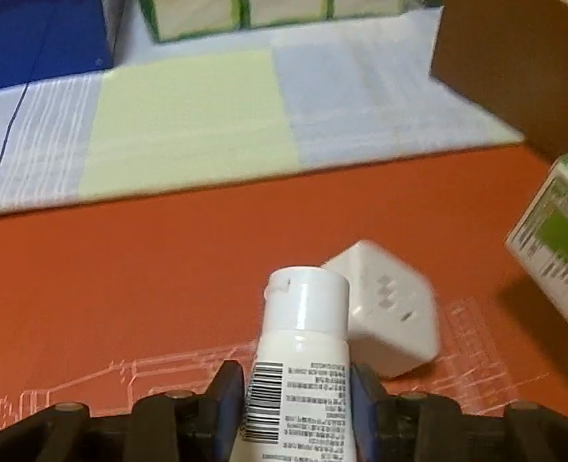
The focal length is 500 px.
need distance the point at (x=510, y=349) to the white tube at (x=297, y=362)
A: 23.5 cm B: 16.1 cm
B: 16.1 cm
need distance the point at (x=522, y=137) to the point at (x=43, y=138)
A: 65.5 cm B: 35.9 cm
B: 35.9 cm
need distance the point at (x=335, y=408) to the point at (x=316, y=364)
1.4 cm
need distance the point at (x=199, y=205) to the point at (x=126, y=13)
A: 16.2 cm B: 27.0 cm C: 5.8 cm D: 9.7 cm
B: 27.0 cm
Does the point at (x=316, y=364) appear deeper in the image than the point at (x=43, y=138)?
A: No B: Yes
A: No
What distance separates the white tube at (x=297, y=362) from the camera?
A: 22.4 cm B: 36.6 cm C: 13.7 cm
C: 13.7 cm
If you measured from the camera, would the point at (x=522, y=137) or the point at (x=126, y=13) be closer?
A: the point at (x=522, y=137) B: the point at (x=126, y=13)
A: the point at (x=522, y=137)
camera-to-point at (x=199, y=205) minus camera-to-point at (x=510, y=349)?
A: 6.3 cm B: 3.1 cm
A: 6.3 cm
